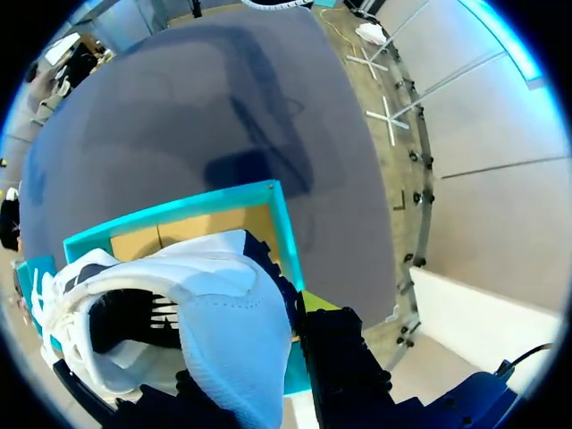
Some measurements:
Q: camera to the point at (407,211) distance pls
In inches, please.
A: 46.9
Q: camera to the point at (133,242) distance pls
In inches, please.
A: 11.2
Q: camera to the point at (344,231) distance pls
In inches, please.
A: 13.4
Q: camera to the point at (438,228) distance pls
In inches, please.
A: 41.2
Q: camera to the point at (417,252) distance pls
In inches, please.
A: 47.5
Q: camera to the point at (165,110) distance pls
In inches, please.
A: 11.5
